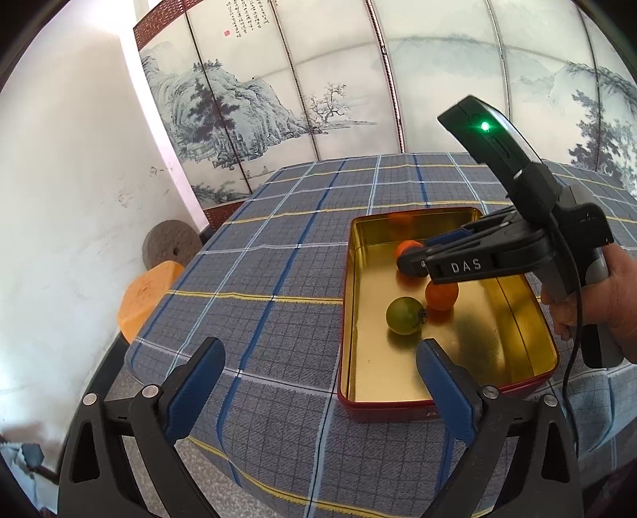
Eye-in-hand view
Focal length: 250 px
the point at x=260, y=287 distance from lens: 0.334 m
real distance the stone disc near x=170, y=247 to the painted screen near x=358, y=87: 1.435 m
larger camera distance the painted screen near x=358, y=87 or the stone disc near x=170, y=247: The stone disc
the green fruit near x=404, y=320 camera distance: 0.204 m
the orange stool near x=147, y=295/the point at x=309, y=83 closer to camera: The orange stool near x=147, y=295
